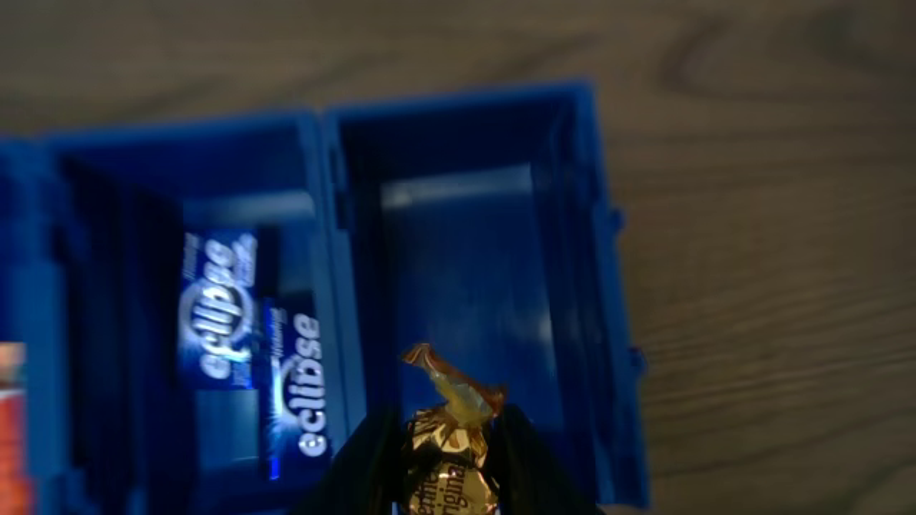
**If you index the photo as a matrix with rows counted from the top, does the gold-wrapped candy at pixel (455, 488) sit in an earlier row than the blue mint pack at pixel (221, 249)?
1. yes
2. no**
2.

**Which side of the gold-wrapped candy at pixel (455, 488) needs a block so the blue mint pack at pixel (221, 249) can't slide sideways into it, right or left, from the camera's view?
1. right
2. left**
2.

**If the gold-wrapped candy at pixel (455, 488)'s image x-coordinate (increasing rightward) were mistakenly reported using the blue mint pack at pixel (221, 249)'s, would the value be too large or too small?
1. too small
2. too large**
1.

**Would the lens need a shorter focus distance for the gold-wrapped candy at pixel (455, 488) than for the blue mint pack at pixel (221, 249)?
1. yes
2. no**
1.

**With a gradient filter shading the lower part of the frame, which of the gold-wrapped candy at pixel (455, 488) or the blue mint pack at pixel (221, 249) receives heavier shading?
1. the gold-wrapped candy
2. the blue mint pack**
1.

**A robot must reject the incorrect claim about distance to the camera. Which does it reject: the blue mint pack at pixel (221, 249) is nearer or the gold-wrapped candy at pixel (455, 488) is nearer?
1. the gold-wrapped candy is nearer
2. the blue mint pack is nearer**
2.

